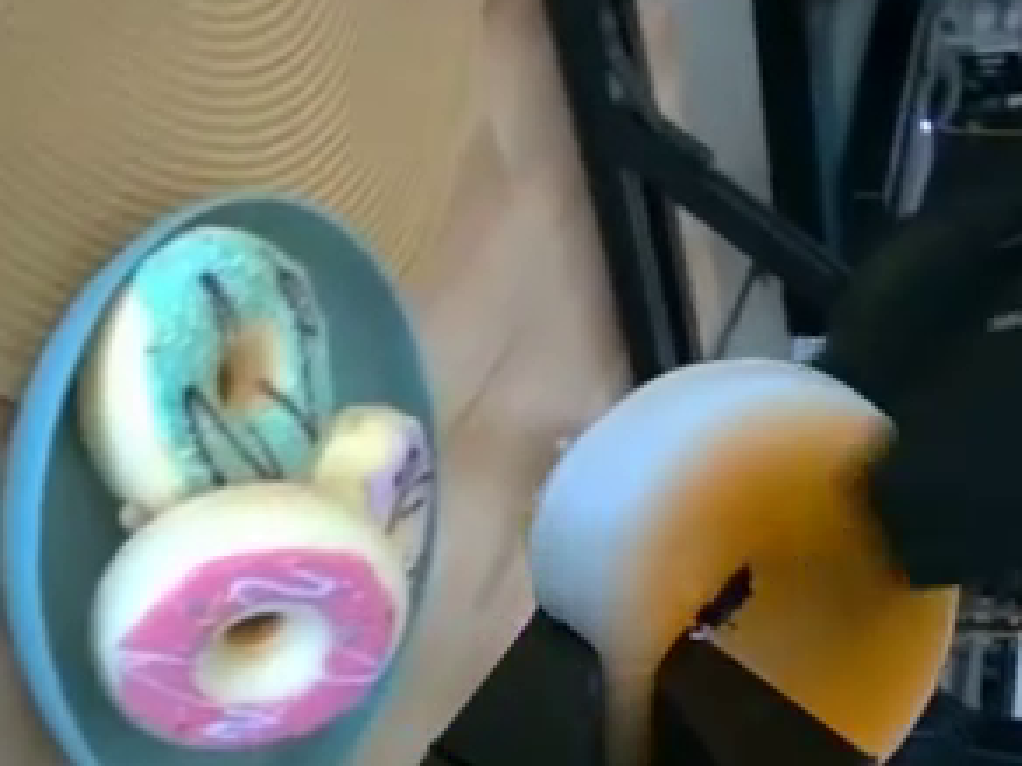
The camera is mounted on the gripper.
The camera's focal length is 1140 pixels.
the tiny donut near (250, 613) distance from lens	30 cm.
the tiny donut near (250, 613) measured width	9 cm.
